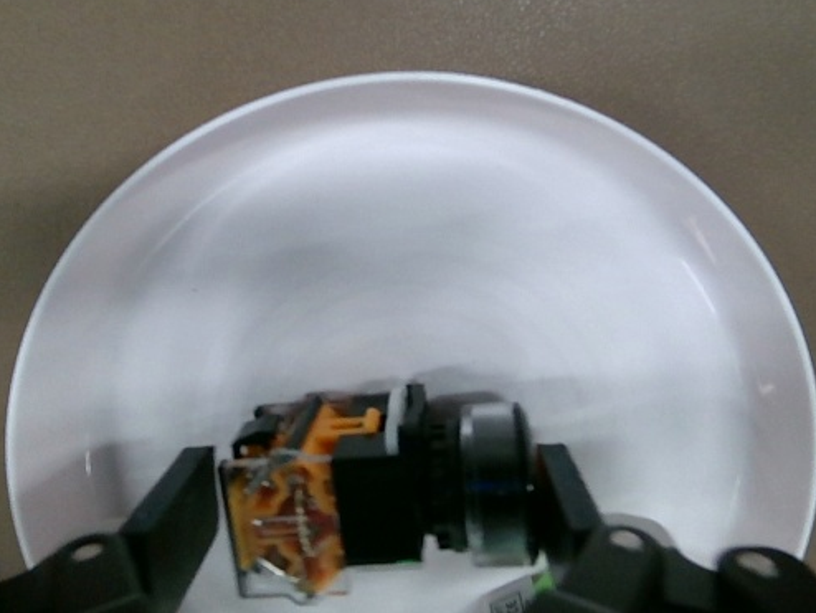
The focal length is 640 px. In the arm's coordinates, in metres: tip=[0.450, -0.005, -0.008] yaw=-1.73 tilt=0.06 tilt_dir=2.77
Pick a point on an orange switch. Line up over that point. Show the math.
Orange switch: at (364, 494)
Spot straight below the gripper: (374, 465)
Offset right in the image ≈ 0.000 m
Offset up in the image ≈ 0.009 m (as if seen from straight overhead; perspective puts the point's pixel below the landing spot)
Image right, in the arm's axes = (cos(yaw), sin(yaw)) = (cos(-1.73), sin(-1.73)) = (-0.159, -0.987)
Image up, in the arm's axes = (-sin(yaw), cos(yaw)) = (0.987, -0.159)
Move = offset right × image right + offset up × image up = 0.000 × (-0.159, -0.987) + 0.009 × (0.987, -0.159) = (0.009, -0.001) m
Goal = tip + move = (0.450, -0.005) + (0.009, -0.001) = (0.459, -0.006) m
Distance to move = √(0.009² + (-0.001)²) = 0.009 m
Already lined up (within 0.02 m)? 0.009 < 0.02, so yes
